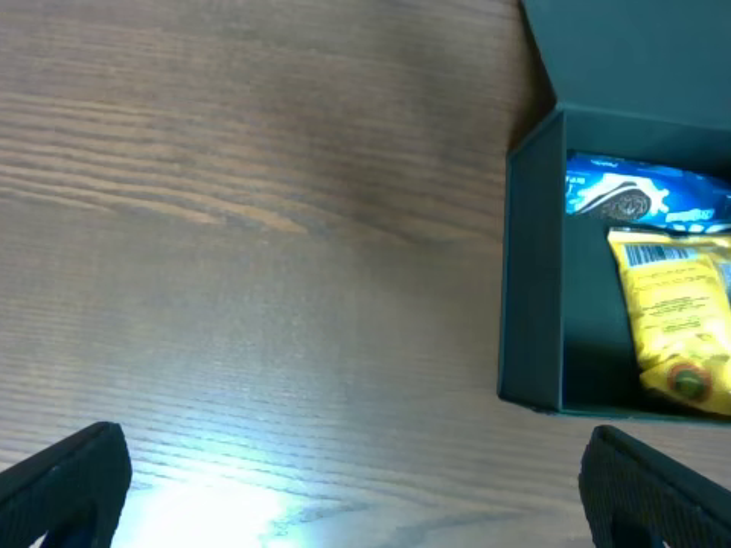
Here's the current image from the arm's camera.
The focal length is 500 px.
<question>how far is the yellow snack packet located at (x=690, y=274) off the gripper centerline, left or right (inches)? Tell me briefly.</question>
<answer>Should be 9.0in to the right.</answer>
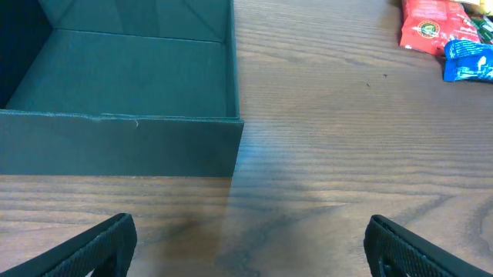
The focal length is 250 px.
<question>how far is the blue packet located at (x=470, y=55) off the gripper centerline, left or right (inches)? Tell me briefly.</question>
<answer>Should be 11.3in to the right.</answer>
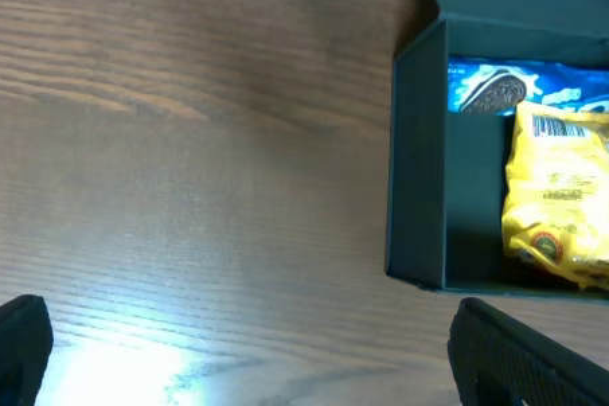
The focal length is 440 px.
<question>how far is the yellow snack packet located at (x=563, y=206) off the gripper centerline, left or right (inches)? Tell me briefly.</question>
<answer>Should be 9.5in to the right.</answer>
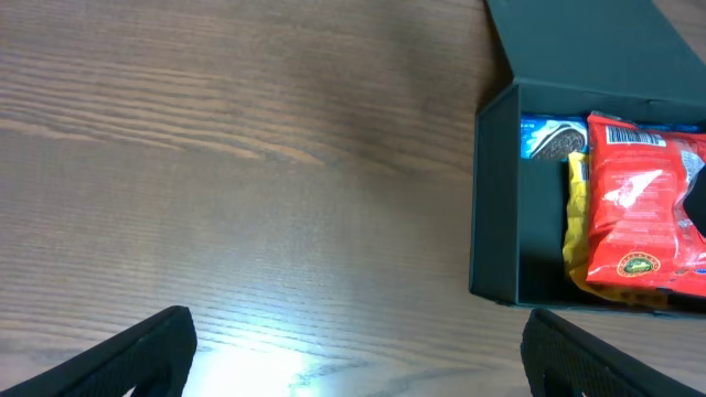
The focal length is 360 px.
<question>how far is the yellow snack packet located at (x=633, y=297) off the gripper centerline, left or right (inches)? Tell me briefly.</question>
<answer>Should be 9.8in to the right.</answer>
